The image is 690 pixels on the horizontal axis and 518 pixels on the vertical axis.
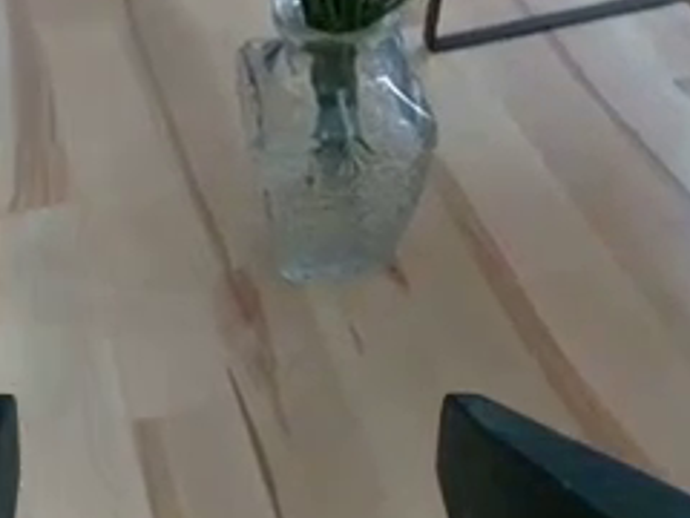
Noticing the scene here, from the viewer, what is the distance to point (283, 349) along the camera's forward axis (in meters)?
0.39

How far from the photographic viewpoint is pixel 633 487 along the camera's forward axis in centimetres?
8.5

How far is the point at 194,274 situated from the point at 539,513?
33.5 centimetres

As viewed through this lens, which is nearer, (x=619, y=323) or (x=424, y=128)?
(x=424, y=128)

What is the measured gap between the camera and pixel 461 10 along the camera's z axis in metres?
0.55

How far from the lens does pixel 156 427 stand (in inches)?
14.15

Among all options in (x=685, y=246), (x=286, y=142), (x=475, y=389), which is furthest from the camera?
(x=685, y=246)

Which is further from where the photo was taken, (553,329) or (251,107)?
(553,329)

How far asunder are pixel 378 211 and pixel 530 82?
17.2cm

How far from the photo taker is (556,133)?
48.5 cm

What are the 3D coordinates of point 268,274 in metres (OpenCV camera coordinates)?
(-0.035, 0.007, 0.414)

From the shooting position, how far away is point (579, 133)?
0.49 m

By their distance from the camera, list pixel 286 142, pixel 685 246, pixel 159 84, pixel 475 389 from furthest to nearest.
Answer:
pixel 159 84 → pixel 685 246 → pixel 475 389 → pixel 286 142

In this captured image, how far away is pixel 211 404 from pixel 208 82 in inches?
7.93

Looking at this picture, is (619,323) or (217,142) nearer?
(619,323)

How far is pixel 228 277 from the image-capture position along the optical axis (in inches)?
16.22

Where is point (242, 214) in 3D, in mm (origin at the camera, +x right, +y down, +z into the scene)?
(-49, -21, 438)

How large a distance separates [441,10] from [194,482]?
32.1cm

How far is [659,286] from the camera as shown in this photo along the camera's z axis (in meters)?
0.42

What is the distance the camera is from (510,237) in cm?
43.8

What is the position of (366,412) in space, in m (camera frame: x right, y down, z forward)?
(0.007, 0.060, 0.372)

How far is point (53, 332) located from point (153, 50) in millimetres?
198

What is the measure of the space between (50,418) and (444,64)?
28.5 cm
